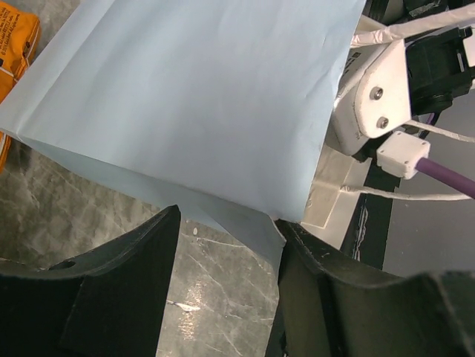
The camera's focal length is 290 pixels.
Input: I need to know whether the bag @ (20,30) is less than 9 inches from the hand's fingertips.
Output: no
